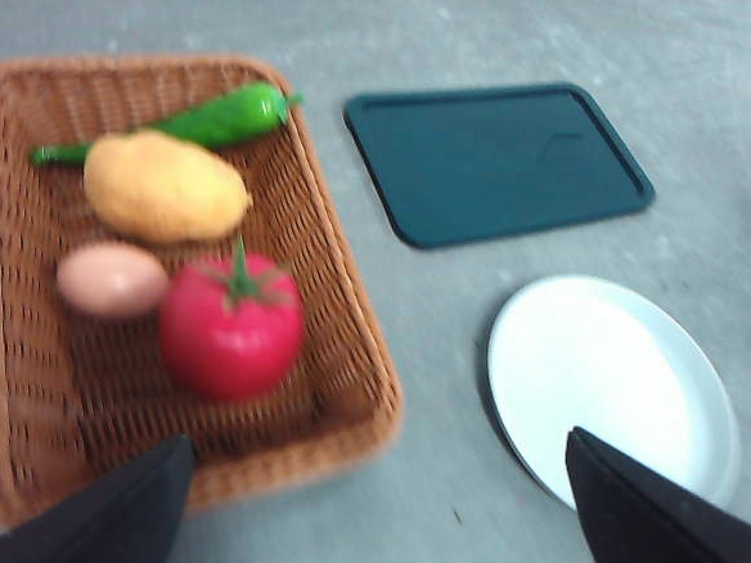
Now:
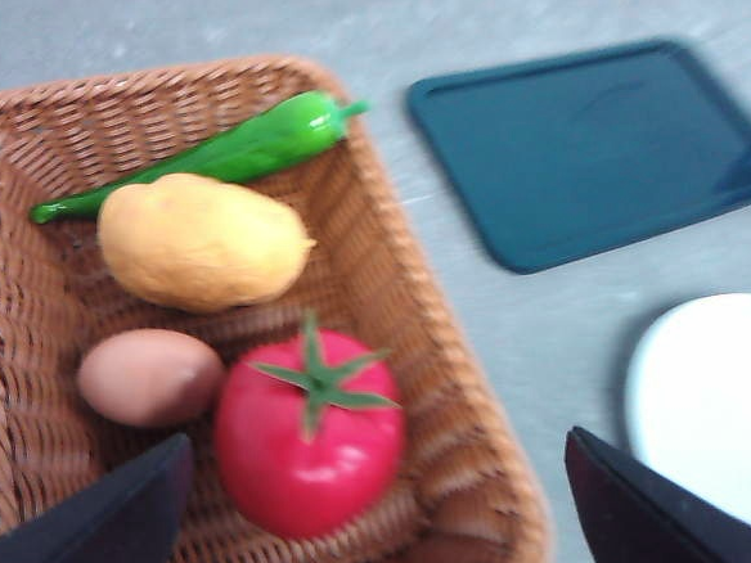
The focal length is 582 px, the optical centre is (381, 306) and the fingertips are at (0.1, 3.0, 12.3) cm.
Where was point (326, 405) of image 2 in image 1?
[245, 298]
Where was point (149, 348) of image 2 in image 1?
[115, 258]
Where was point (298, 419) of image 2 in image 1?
[223, 305]
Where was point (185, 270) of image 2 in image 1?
[149, 202]
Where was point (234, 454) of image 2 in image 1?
[172, 330]
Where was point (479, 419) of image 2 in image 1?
[359, 331]
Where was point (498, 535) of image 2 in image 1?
[363, 408]
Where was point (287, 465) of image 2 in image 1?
[211, 334]
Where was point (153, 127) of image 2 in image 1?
[135, 104]
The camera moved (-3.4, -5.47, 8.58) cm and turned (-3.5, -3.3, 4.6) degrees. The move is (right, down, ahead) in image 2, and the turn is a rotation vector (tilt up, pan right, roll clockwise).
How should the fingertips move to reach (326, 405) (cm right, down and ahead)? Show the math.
In image 1: (245, 298)
Lens distortion: small
Without the rotation = (245, 298) rotated by (3.5, 3.3, -4.6) degrees = (278, 272)
Shift in y = 272 − 405 = -133 px
Pixels from centre = 272 − 306 = -34 px
Depth = (focal length × move down − pixels from centre × move ahead) ÷ shift = (582 × (-5.47) − (-34) × 8.58) ÷ (-133) = (-3183.54 − (-291.72)) ÷ (-133) = -2891.82 ÷ (-133) = 21.7 cm
Right of the camera = (x − centre x) × depth ÷ focal length = (326 − 381) × 21.7 ÷ 582 = -2.1 cm
Down from the camera = (y − centre y) × depth ÷ focal length = (405 − 306) × 21.7 ÷ 582 = 3.7 cm
From the fingertips = (right, down, depth) − fingertips = (-2.1, 3.7, 21.7) − (0.1, 3.0, 12.3) = (-2.2, 0.7, 9.4) cm
Between the fingers? no
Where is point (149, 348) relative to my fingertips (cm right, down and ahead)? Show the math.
In image 1: (115, 258)
Lens distortion: small
Without the rotation = (115, 258) rotated by (3.5, 3.3, -4.6) degrees = (149, 243)
Shift in y = 243 − 348 = -105 px
Pixels from centre = 243 − 306 = -63 px
Depth = (focal length × move down − pixels from centre × move ahead) ÷ shift = (582 × (-5.47) − (-63) × 8.58) ÷ (-105) = (-3183.54 − (-540.54)) ÷ (-105) = -2643 ÷ (-105) = 25.2 cm
Right of the camera = (x − centre x) × depth ÷ focal length = (149 − 381) × 25.2 ÷ 582 = -10.0 cm
Down from the camera = (y − centre y) × depth ÷ focal length = (348 − 306) × 25.2 ÷ 582 = 1.8 cm
From the fingertips = (right, down, depth) − fingertips = (-10.0, 1.8, 25.2) − (0.1, 3.0, 12.3) = (-10.1, -1.2, 12.9) cm
Between the fingers? no
